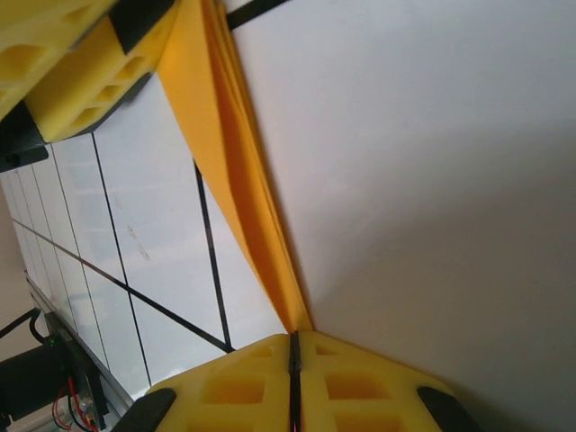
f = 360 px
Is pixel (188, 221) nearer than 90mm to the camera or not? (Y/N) N.
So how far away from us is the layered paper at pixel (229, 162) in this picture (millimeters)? It's 93mm away.
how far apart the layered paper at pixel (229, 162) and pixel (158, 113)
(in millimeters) approx 48mm
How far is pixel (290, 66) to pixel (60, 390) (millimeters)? About 440mm.
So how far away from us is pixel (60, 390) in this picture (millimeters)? 374mm or so.
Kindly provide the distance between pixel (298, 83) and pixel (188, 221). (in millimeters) I get 70mm.
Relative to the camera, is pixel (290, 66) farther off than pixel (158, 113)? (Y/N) N.
